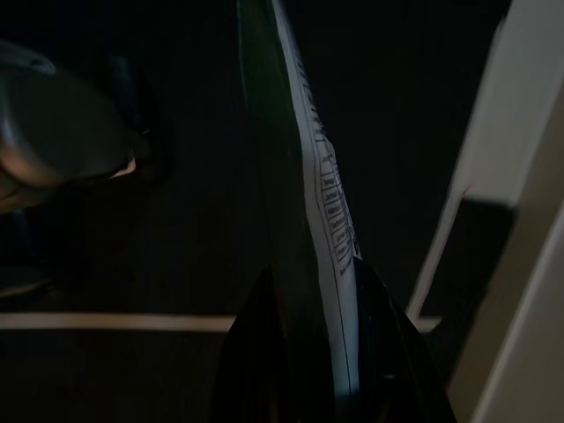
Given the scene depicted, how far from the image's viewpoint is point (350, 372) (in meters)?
0.067

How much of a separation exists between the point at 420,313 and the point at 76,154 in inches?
25.54

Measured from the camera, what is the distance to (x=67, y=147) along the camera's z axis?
9.14 inches

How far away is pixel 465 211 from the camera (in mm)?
649

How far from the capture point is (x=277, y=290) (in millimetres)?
70

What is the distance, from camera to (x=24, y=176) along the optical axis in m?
0.209

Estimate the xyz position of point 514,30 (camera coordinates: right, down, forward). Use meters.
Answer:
(0.371, -0.281, 0.568)

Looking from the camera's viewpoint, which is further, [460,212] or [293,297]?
[460,212]

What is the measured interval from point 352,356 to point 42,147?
0.226 metres

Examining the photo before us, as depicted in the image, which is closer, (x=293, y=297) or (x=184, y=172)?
(x=293, y=297)

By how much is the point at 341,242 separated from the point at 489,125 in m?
0.658

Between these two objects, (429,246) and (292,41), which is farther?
(429,246)

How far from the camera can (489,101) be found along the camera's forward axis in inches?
23.55

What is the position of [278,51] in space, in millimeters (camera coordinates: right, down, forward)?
(-1, -31, 71)

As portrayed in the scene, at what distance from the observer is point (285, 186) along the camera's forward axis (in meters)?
0.069

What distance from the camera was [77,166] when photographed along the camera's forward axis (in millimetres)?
249

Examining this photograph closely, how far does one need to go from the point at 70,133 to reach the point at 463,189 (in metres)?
0.618

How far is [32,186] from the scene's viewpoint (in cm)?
21.7

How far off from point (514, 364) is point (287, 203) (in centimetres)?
83.1

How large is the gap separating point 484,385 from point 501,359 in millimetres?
73

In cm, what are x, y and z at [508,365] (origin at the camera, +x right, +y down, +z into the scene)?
(44.3, 31.2, 69.2)
